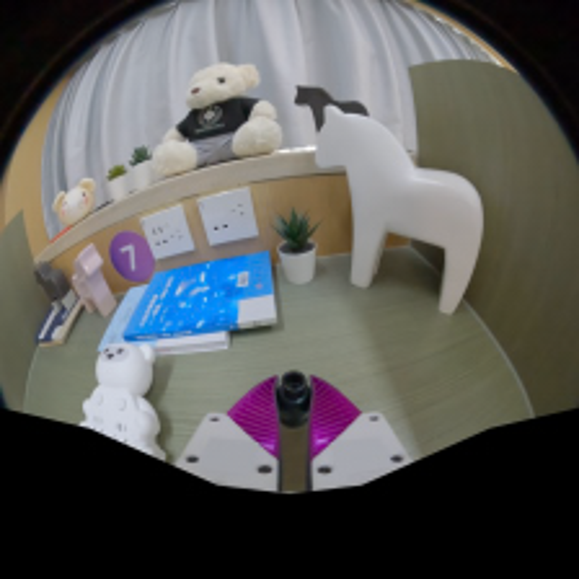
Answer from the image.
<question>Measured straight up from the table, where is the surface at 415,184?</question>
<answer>16.6 cm</answer>
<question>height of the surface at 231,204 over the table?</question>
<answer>12.8 cm</answer>
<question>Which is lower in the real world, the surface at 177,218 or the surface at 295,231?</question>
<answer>the surface at 295,231</answer>
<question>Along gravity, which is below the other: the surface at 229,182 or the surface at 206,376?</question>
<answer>the surface at 206,376</answer>
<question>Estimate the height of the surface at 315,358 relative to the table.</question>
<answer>0.0 cm</answer>
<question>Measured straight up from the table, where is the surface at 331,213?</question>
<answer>8.4 cm</answer>
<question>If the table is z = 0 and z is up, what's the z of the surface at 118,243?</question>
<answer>11.7 cm</answer>
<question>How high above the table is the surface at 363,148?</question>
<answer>20.2 cm</answer>
